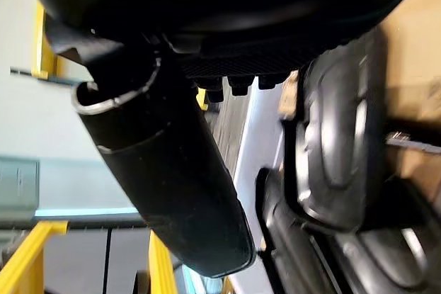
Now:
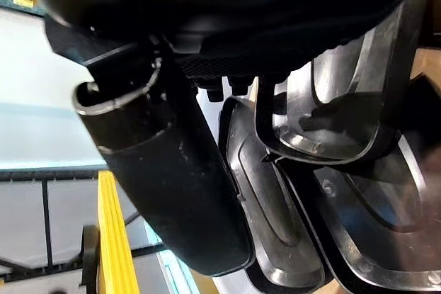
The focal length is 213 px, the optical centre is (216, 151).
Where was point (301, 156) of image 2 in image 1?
[320, 224]
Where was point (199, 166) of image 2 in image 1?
on the gripper
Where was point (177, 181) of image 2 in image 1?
on the gripper
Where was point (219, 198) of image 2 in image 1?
on the gripper
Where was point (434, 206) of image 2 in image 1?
[428, 269]
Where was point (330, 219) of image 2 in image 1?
[352, 277]
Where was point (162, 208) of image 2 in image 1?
on the gripper
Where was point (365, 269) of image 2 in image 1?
out of view
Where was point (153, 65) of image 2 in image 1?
on the gripper
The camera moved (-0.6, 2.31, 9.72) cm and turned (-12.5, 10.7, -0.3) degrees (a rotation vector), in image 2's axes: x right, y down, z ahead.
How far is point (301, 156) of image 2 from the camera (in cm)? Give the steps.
Match in image 1: (320, 224)
Lens distortion: small
Without the rotation = (320, 224) rotated by (12.5, -10.7, 0.3) degrees = (271, 172)
Disparity in x = 271 - 301 = -30 px
Pixels from centre = 271 - 216 = 55 px
Depth = (focal length * move right - pixels from centre * move ahead) / disparity = (213 * (-0.6) - 55 * 9.72) / (-30) = (-127.8 - 534.6) / (-30) = -662.4 / (-30) = 22.1 cm
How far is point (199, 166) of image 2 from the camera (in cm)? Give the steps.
Match in image 1: it moves with the camera, so can't triangulate
Depth: about 6.5 cm
